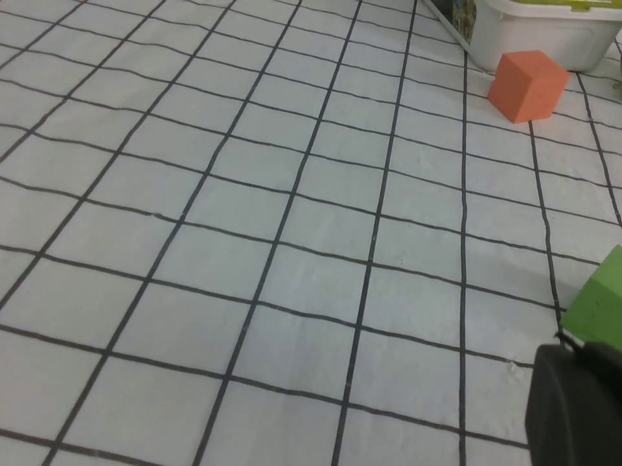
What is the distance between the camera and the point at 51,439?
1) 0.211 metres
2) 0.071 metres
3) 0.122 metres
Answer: 1
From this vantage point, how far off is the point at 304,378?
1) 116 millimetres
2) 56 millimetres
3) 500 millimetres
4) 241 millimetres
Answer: 4
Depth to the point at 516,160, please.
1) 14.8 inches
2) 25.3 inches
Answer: 1
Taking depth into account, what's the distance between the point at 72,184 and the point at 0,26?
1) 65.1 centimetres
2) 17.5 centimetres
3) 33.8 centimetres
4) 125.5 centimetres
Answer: 2
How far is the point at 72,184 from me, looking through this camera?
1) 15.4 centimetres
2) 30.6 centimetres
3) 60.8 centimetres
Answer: 2
